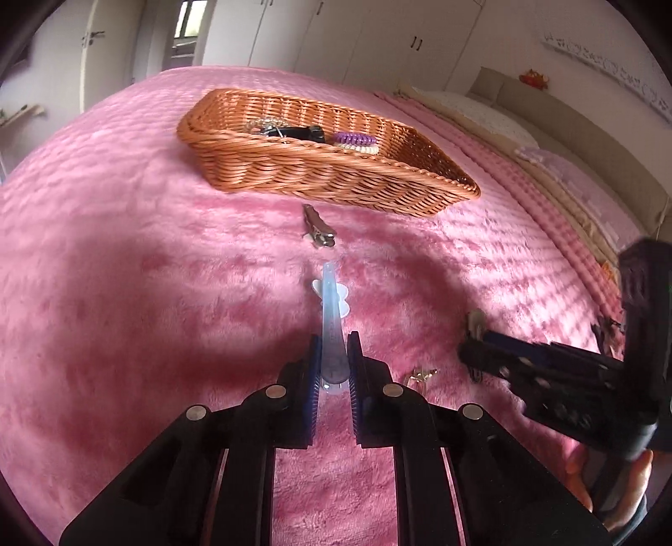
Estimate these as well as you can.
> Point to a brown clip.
(318, 226)
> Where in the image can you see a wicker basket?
(336, 181)
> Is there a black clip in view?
yes
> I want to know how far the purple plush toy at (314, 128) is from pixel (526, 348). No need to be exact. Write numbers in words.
not in this picture
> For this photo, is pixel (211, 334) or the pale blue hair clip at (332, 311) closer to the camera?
pixel (211, 334)
